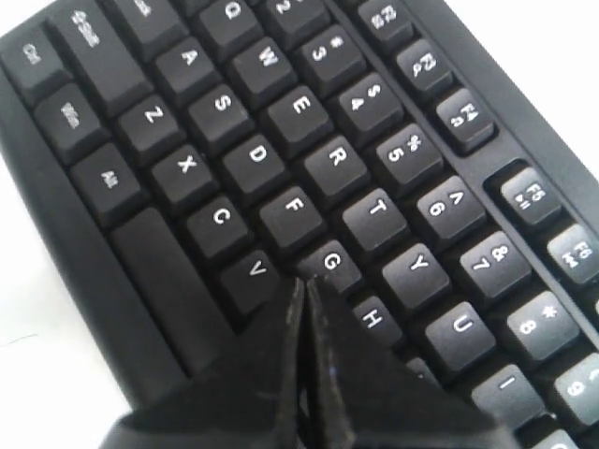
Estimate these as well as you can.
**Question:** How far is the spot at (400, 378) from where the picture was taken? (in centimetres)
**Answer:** That's 7.0 centimetres.

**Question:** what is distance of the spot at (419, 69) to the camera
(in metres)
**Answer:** Roughly 0.135 metres from the viewpoint.

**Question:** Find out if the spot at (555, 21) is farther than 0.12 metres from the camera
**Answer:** Yes

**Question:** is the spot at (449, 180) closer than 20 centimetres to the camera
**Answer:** Yes

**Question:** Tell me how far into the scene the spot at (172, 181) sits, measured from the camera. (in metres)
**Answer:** 0.135 metres from the camera.

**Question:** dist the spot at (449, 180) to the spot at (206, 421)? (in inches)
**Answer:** Just about 3.8 inches.

